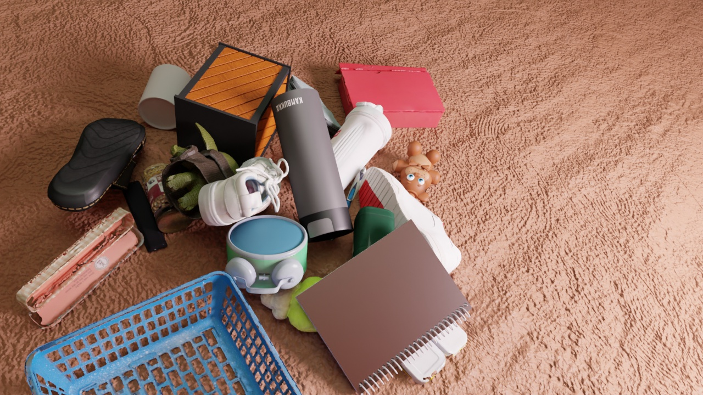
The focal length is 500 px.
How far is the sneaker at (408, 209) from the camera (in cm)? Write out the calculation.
Edges: (362, 181), (461, 256)
Physical span across the line of sight ≈ 21.8 cm
Span in pixels = √((461 - 362)² + (256 - 181)²) = 124 px
Depth = focal length × physical span / span in pixels = 500 × 21.8 / 124 = 87.9 cm
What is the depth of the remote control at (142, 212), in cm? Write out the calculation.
Edges: (129, 182), (158, 250)
Physical span across the line of sight ≈ 11.8 cm
Span in pixels = √((158 - 129)² + (250 - 182)²) = 74 px
Depth = focal length × physical span / span in pixels = 500 × 11.8 / 74 = 79.7 cm
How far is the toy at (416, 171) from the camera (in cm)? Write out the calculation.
Edges: (437, 150), (405, 189)
Physical span across the line of sight ≈ 9.6 cm
Span in pixels = √((437 - 405)² + (189 - 150)²) = 50 px
Depth = focal length × physical span / span in pixels = 500 × 9.6 / 50 = 96.0 cm
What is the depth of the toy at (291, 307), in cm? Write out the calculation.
Edges: (261, 296), (316, 331)
Physical span across the line of sight ≈ 9.8 cm
Span in pixels = √((316 - 261)² + (331 - 296)²) = 65 px
Depth = focal length × physical span / span in pixels = 500 × 9.8 / 65 = 75.4 cm
